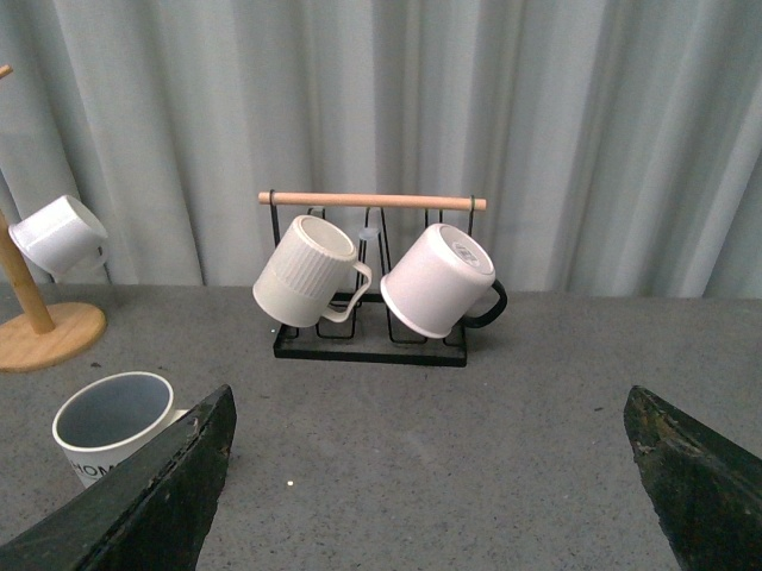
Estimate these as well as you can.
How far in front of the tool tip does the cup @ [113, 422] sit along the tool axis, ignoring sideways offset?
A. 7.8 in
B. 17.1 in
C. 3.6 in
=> A.
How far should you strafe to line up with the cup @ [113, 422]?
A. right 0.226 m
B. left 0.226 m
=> B.
